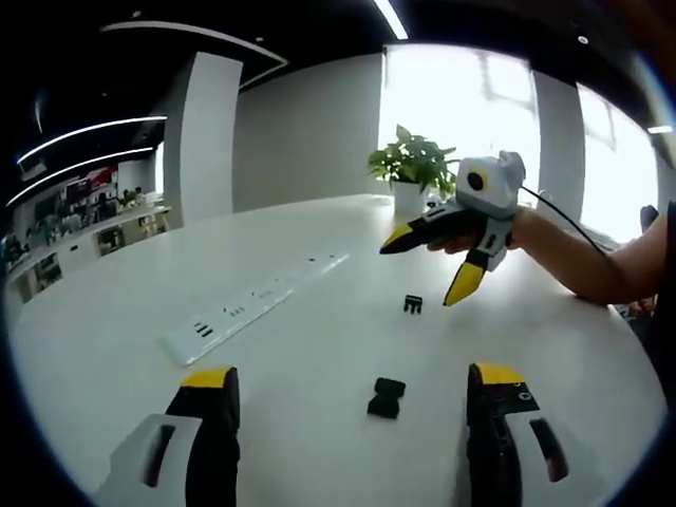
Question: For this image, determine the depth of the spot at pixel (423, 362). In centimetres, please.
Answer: 15.9

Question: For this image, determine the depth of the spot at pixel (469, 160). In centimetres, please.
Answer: 20.8

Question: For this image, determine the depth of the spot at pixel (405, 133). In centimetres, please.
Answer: 77.9

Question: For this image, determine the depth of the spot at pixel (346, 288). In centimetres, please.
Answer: 26.9

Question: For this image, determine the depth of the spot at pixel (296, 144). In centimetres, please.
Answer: 234.0

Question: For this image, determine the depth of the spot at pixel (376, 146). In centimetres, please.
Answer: 206.1

